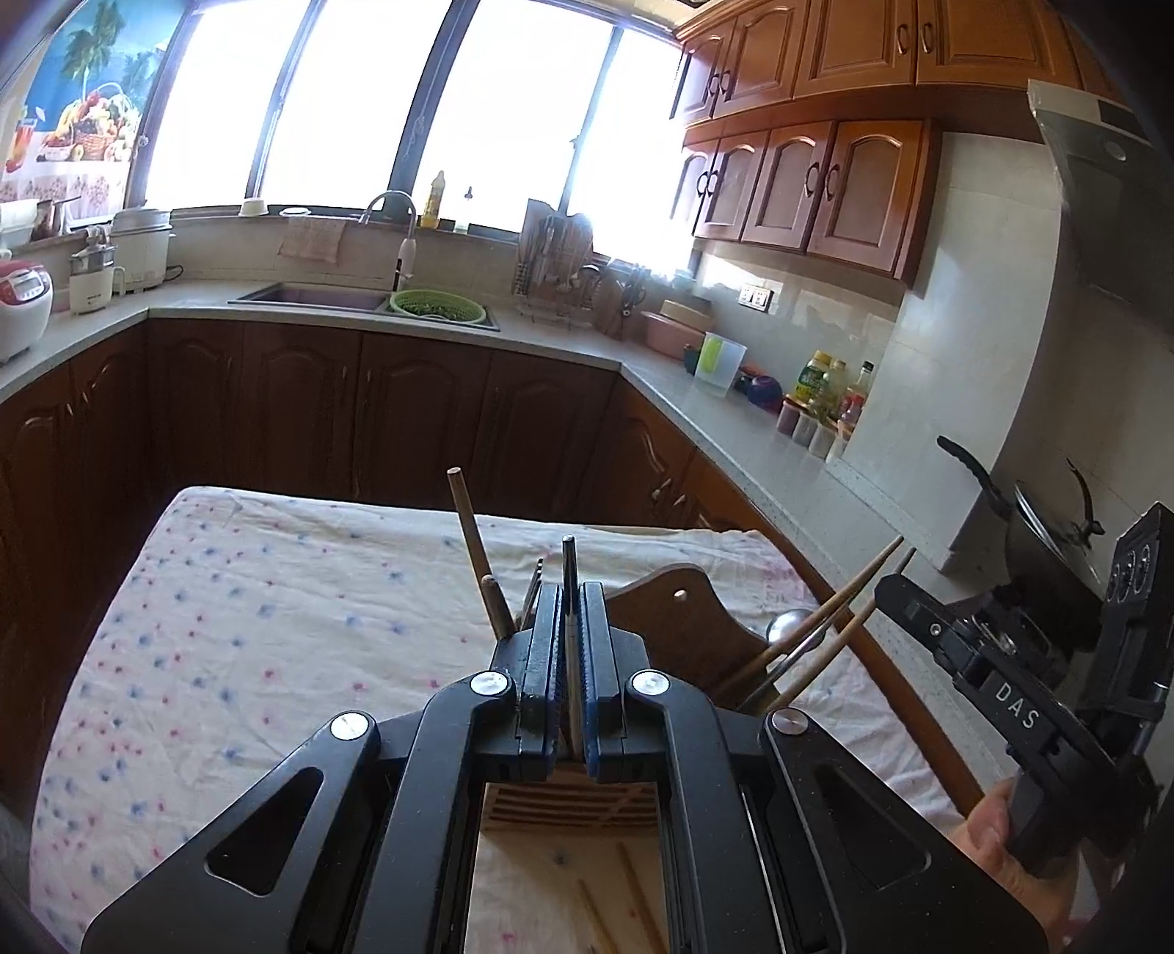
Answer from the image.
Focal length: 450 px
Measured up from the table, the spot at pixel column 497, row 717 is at 0.221 meters.
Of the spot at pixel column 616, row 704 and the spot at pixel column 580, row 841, the spot at pixel column 580, row 841 is lower.
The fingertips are 0.204 meters off the table.
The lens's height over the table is 0.295 meters.
